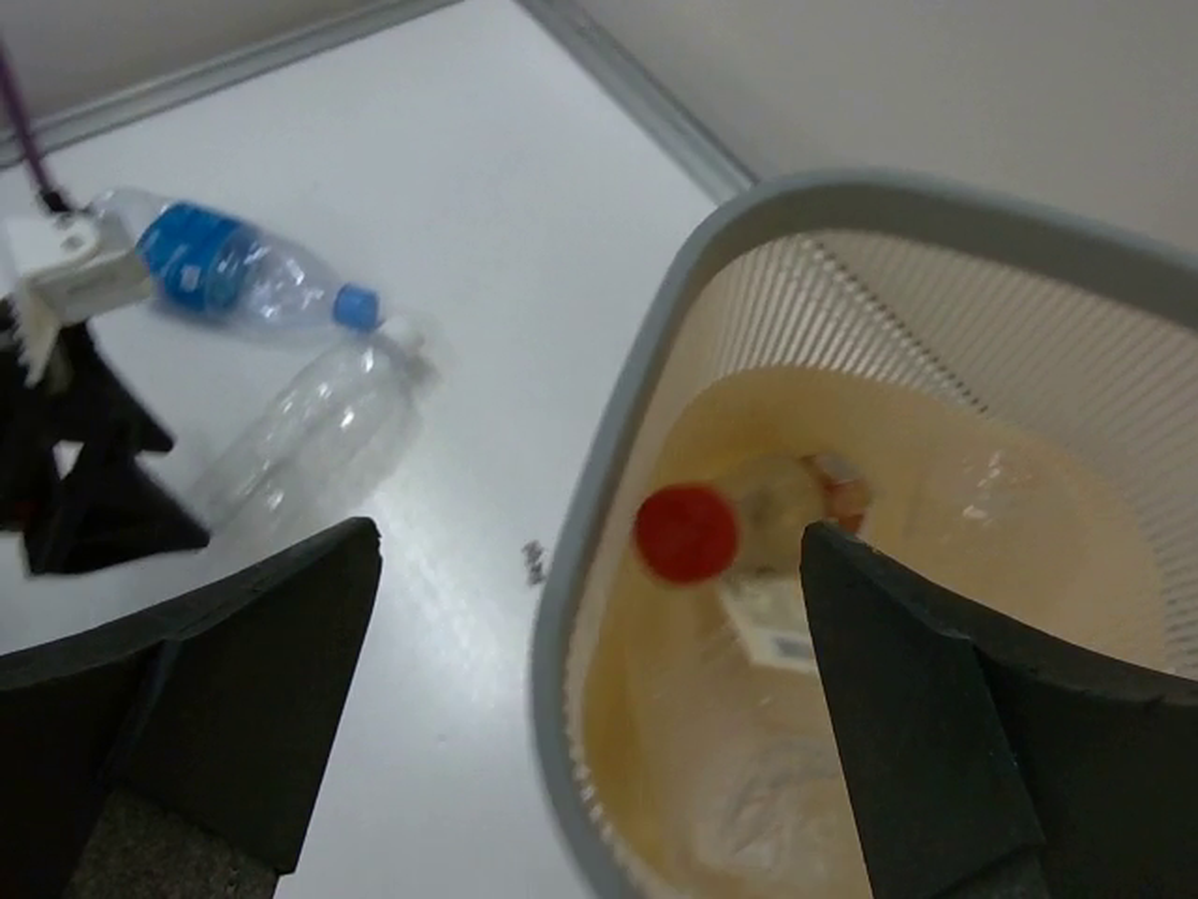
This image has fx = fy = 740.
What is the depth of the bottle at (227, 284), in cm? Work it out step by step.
Physical size ~ 7.8 cm
Edge pixels: (213, 321), (250, 225)
Apparent size = sqrt((250 - 213)**2 + (321 - 225)**2) = 103 px
Distance from the camera = focal length * physical size / apparent size = 740 * 7.8 / 103 = 56.0 cm
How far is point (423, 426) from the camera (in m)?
0.535
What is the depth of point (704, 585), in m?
0.280
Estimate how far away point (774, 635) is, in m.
0.267
